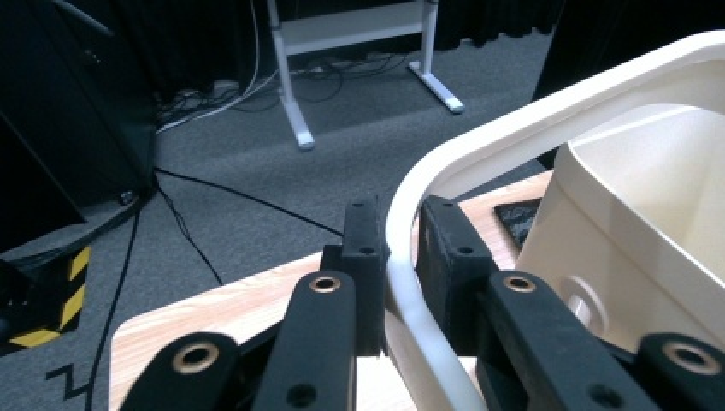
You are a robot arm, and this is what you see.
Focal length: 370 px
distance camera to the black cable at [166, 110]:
1828 millimeters
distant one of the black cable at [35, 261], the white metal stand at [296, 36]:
the white metal stand
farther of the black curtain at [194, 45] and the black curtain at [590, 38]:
the black curtain at [194, 45]
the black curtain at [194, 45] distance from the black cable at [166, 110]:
343 millimeters
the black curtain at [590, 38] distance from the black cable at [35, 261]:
1981 millimeters
